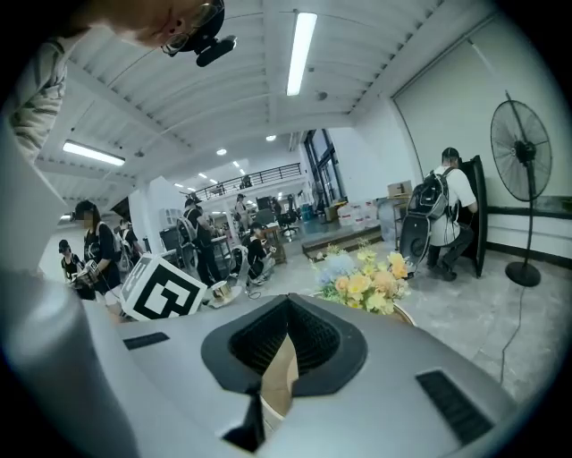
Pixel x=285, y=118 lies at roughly 8 ft from the camera.
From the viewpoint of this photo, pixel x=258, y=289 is 6 ft away.
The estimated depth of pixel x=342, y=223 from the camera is 10 ft.
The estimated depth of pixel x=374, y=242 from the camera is 7 ft.
